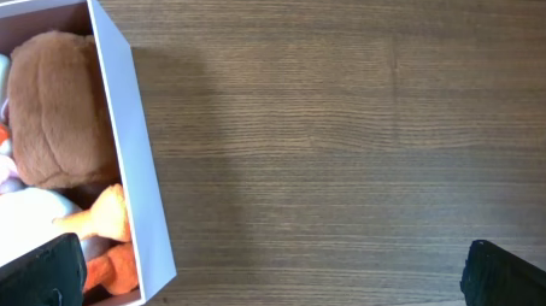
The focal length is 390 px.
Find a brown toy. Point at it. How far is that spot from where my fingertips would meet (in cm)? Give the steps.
Where the fingertips would meet: at (279, 254), depth ≈ 9.5 cm
Brown toy: at (58, 104), depth ≈ 23.3 cm
Ahead = object depth - fingertip depth = 23.3 - 9.5 = 13.8 cm
Right of the fingertips ≈ -13.3 cm
Down from the fingertips ≈ -3.9 cm
Straight-line distance = √(ahead² + right² + down²) = √(13.8² + (-13.3)² + (-3.9)²) = 19.6 cm
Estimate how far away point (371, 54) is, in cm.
34.5
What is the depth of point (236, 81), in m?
0.330
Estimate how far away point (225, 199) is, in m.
0.306
